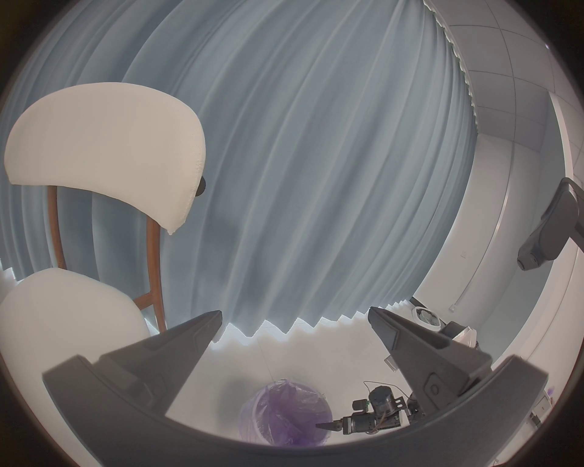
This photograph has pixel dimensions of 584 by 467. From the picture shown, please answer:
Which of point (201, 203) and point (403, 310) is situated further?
point (403, 310)

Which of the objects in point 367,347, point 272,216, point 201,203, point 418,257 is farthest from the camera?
point 418,257

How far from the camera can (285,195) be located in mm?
498

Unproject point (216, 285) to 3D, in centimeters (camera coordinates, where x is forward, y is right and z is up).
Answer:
(48.7, -26.0, -17.2)

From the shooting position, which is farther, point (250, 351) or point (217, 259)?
point (250, 351)

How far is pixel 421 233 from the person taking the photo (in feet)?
3.38

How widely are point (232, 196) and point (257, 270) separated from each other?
29.7 centimetres

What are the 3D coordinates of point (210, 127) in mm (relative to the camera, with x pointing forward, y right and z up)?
(311, -203, 262)

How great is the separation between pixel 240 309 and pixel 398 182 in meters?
0.94

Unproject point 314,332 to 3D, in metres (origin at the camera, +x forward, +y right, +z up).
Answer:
(0.885, 0.134, -0.615)

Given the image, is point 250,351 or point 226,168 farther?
point 250,351

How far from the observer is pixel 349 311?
1072 millimetres

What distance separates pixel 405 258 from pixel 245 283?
3.843ft

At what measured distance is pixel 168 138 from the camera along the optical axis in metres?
0.13

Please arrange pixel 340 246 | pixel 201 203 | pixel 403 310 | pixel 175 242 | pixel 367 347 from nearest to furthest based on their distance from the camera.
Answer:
pixel 175 242 < pixel 201 203 < pixel 340 246 < pixel 367 347 < pixel 403 310

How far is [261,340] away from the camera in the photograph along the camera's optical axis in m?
0.70

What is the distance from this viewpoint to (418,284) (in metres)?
1.68

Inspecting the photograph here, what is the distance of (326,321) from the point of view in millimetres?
1021

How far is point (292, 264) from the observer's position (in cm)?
70.8

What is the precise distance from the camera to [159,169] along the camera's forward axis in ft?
0.47

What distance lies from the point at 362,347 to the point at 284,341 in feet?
1.84

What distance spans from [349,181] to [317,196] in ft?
0.65

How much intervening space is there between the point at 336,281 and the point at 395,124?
30.82 inches
